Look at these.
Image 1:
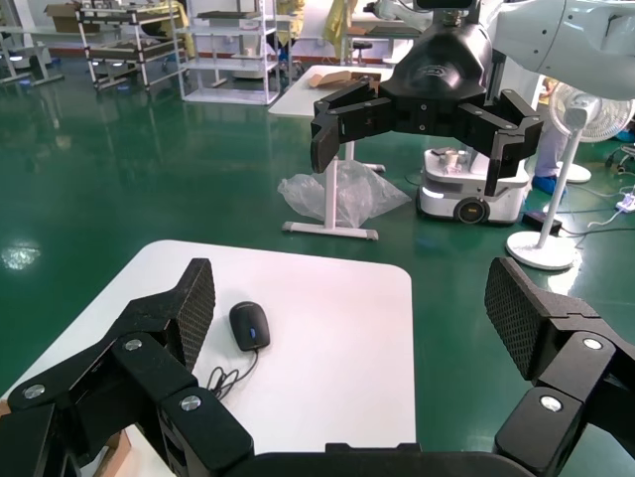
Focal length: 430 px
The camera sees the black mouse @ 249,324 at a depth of 62.8 cm.
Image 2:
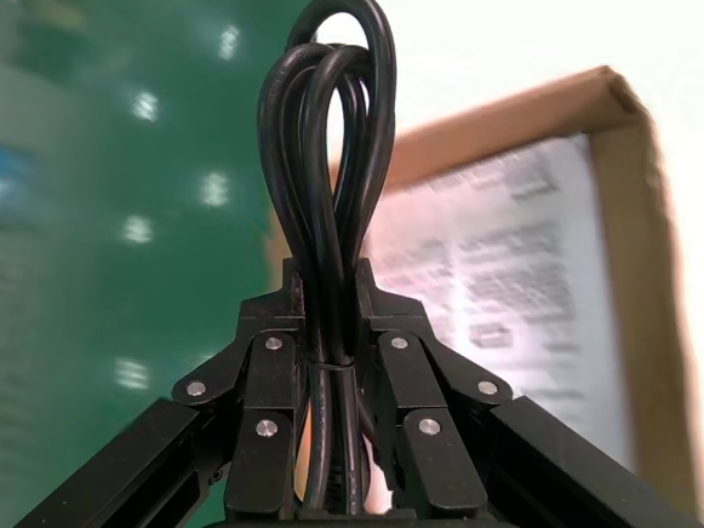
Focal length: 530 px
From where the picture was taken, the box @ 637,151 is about 25.9 cm away.
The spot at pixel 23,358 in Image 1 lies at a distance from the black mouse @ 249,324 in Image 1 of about 105.3 cm.
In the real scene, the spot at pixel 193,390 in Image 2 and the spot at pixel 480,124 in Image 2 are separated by 21.9 cm, point to point.
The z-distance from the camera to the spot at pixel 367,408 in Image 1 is 57.3 cm.
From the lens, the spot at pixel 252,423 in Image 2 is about 9.4 cm away.
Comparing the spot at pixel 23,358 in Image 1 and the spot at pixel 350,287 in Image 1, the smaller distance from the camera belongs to the spot at pixel 350,287 in Image 1.
